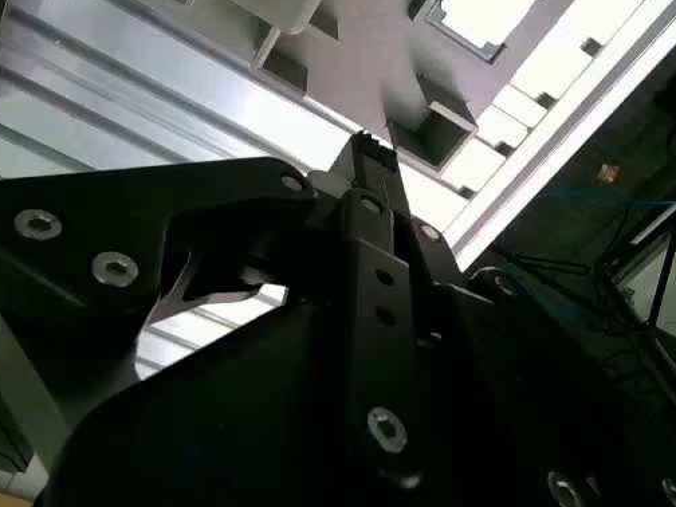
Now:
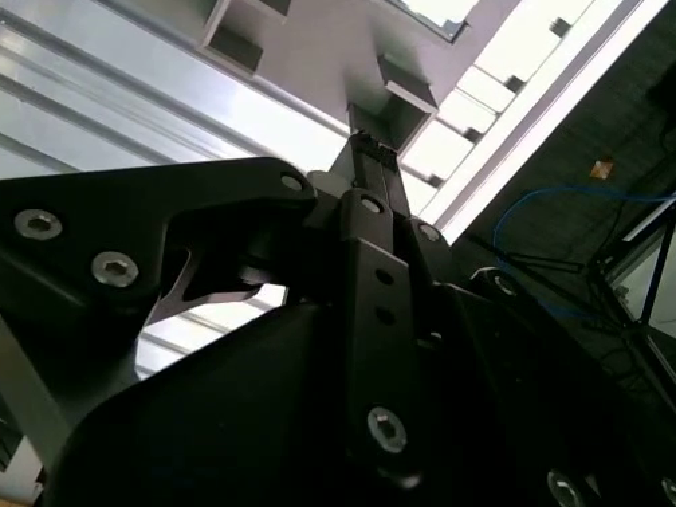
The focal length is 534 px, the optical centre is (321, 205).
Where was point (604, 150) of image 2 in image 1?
[610, 154]
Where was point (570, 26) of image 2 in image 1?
[602, 46]
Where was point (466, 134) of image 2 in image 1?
[497, 148]
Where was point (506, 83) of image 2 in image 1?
[537, 100]
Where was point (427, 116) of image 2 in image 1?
[467, 133]
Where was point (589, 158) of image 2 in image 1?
[597, 162]
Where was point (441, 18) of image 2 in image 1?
[482, 40]
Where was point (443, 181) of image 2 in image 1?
[474, 193]
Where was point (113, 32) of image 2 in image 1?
[164, 52]
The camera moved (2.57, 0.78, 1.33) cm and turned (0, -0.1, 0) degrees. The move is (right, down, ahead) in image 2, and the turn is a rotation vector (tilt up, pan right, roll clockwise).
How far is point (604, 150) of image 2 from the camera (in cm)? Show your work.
Same point in image 1: (610, 154)
Lens distortion: small
Corrected for the turn = (610, 154) rotated by (0, 0.1, 0) degrees = (611, 154)
Disparity in x = 611 − 604 = 7 px, too small to triangulate
Estimated depth ≈ 128.1 cm
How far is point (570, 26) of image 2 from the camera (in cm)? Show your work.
Same point in image 1: (602, 46)
Lens distortion: small
Corrected for the turn = (602, 46) rotated by (0, 0.1, 0) degrees = (603, 46)
Disparity in x = 603 − 570 = 33 px
Pixels from centre = 603 − 321 = 282 px
Depth = (focal length × move right − pixels from centre × move ahead) ÷ disparity = (534 × 2.57 − 282 × 1.33) ÷ 33 = (1372.38 − 375.06) ÷ 33 = 997.32 ÷ 33 = 30.2 cm
